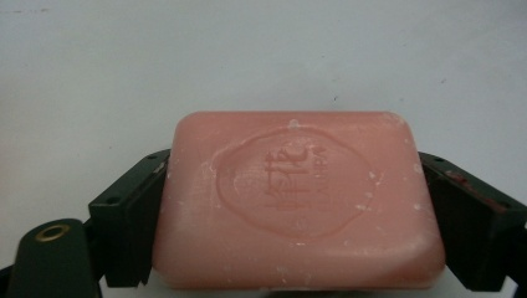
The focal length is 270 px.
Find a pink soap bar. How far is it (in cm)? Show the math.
Position in the image: (297, 210)
Endpoints: (162, 200), (429, 200)
Size in pixels = 429 - 162 = 267 px
Actual size ~ 7.3 cm
Depth = focal length * actual size / size in pixels = 270 * 7.3 / 267 = 7.4 cm
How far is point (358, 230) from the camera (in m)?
0.068
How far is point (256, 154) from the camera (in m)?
0.076
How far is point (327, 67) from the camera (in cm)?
13.2
